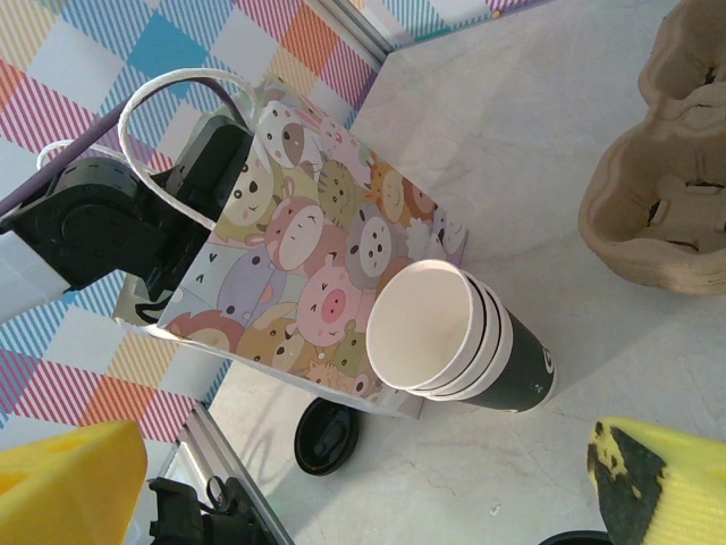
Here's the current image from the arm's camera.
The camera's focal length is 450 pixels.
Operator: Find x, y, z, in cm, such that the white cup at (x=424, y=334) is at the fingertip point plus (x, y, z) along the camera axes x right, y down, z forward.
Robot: (5.1, 1.2, 25.4)
